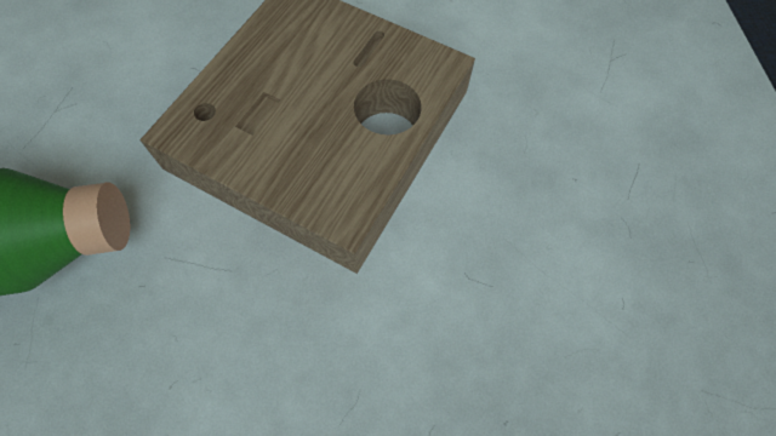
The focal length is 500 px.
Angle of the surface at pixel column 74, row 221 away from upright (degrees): 64
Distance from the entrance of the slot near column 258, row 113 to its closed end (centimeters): 0.4
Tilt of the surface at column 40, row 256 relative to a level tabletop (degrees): 71
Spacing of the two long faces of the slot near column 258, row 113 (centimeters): 1.0
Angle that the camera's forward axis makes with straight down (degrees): 24
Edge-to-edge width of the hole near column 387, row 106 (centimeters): 3.3
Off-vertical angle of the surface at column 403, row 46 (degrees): 90
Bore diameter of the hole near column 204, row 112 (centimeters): 1.0
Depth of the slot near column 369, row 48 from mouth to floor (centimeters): 0.6
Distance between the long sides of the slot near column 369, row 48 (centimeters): 0.5
